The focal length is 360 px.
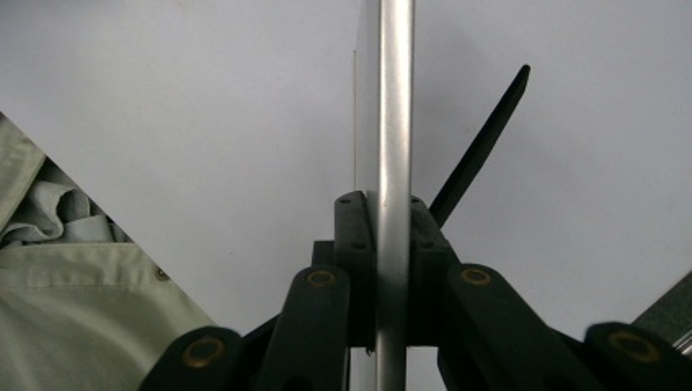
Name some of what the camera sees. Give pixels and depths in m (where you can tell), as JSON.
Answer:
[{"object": "light sleeve", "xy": [72, 285], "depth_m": 0.315}, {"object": "black back stand", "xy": [480, 147]}]

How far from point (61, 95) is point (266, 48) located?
17.3cm

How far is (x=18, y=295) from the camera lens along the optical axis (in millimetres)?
289

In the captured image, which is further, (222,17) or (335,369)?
(222,17)

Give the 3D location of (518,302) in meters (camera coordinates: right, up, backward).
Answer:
(0.031, -0.019, -0.063)

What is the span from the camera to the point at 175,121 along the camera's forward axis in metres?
0.282

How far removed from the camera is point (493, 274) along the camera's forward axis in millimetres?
71

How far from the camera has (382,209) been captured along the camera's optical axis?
2.93 inches

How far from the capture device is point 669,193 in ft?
0.861

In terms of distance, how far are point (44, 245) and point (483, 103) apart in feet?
1.298

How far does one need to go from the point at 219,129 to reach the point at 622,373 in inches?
11.01

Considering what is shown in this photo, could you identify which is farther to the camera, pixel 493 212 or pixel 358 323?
pixel 493 212

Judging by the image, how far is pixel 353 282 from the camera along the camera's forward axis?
76 millimetres

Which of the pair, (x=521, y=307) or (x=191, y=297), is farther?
(x=191, y=297)

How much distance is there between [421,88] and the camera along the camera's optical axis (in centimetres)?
26.8

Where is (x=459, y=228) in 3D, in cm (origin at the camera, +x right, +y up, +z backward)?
(8.7, -2.6, -27.2)

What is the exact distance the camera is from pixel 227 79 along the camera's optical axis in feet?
0.910

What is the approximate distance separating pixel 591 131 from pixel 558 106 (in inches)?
1.20
